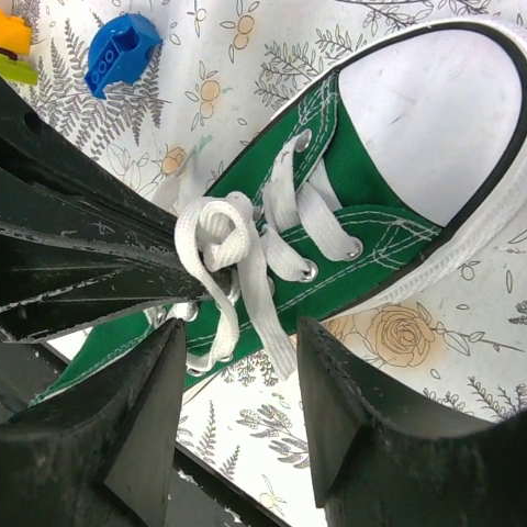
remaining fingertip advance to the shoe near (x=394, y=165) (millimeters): 44
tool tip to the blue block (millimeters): 200
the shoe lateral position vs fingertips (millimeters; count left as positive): -50
